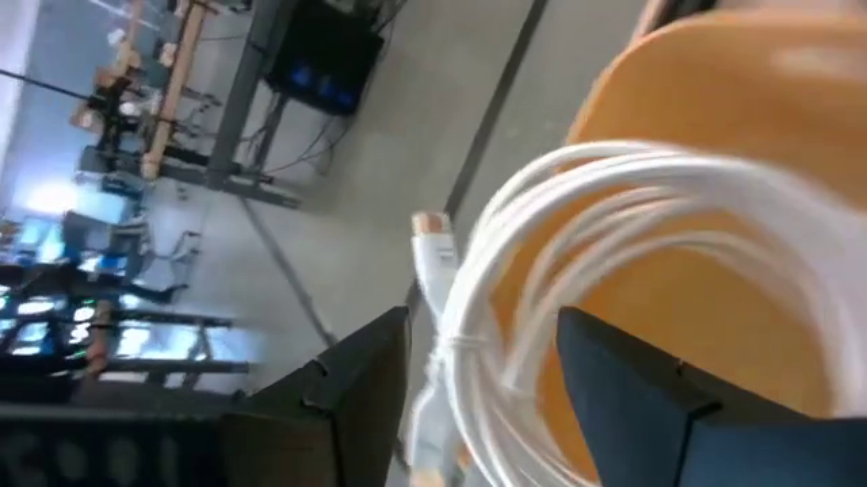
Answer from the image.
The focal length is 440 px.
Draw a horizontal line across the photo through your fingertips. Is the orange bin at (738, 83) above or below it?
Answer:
Above
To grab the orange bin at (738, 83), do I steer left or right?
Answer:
Right
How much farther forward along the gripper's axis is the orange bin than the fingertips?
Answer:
97 mm
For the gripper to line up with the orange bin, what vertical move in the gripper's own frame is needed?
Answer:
Up 58 mm
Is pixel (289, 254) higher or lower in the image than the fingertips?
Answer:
Higher
